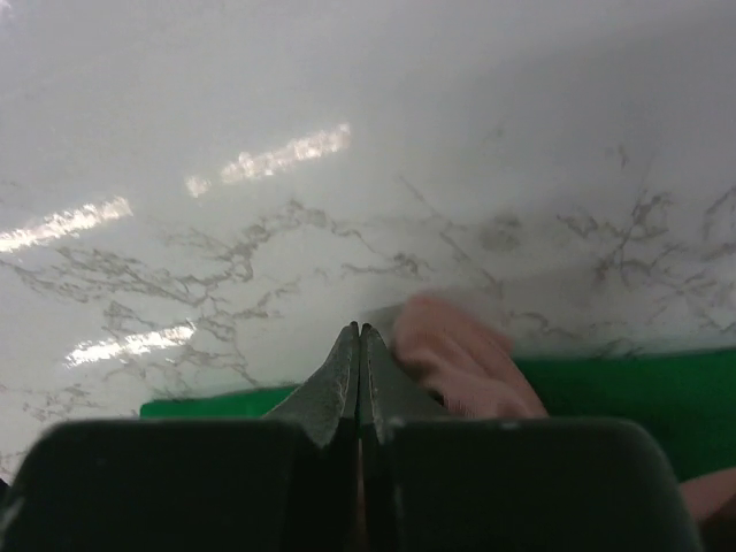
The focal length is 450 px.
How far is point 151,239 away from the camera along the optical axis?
15.2cm

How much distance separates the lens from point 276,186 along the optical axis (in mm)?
137

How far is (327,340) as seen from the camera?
16.5 centimetres

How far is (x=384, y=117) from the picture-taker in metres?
0.122

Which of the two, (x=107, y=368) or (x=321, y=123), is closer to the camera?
(x=321, y=123)

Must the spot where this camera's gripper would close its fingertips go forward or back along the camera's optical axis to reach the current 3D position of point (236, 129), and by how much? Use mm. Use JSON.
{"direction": "back", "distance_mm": 20}

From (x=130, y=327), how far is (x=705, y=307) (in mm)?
202

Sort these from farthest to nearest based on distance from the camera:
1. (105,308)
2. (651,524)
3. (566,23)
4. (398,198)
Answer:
(105,308) → (398,198) → (566,23) → (651,524)

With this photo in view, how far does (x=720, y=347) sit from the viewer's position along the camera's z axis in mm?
147

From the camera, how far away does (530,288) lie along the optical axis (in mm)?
144

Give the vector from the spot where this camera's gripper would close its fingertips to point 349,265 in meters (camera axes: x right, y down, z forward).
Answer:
(-0.004, -0.025, -0.001)

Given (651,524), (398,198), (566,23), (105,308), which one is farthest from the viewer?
(105,308)

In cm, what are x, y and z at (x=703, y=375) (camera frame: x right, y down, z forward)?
(10.9, 3.2, 14.4)

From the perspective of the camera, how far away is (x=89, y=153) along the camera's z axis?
0.138 m

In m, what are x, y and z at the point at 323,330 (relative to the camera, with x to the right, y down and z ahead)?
(-0.015, 0.019, 0.163)

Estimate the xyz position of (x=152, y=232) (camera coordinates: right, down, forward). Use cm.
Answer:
(-7.2, -1.5, 15.0)

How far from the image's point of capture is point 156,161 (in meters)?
0.137

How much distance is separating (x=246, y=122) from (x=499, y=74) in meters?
0.070

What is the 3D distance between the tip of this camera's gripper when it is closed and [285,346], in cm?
3.5

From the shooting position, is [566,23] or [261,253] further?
[261,253]

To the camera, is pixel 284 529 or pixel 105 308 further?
pixel 105 308

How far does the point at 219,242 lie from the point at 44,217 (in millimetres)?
62

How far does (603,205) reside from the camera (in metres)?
0.127

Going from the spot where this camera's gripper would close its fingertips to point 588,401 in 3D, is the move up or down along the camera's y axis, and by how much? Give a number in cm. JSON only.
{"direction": "down", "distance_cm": 2.2}

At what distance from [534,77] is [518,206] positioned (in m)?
0.035

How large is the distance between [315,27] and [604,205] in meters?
0.092

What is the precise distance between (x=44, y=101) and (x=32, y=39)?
16 mm
